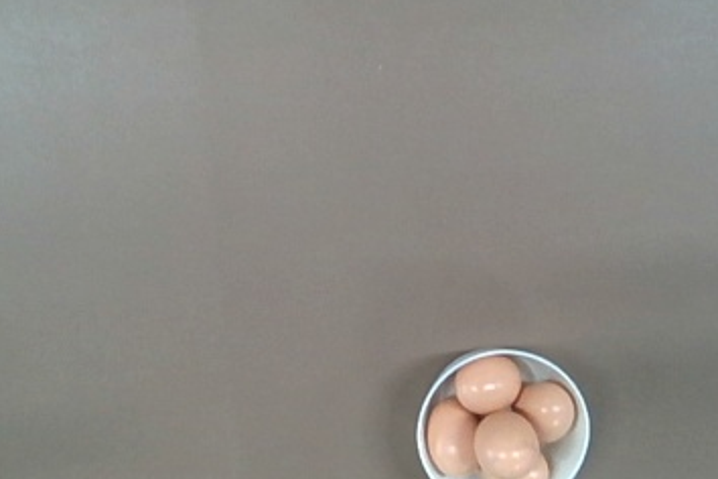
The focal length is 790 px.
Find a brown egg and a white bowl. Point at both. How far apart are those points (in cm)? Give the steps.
Brown egg: pixel (485, 386), depth ≈ 52.5 cm
White bowl: pixel (566, 453), depth ≈ 53.7 cm
Gap across the image ≈ 7.6 cm
Depth gap = 53.7 − 52.5 = 1.2 cm
Straight-line distance = √(gap across the image² + depth gap²) = √(7.6² + 1.2²) = 7.7 cm
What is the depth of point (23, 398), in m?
0.58
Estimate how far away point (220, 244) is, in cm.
56.4
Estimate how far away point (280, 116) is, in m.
0.55
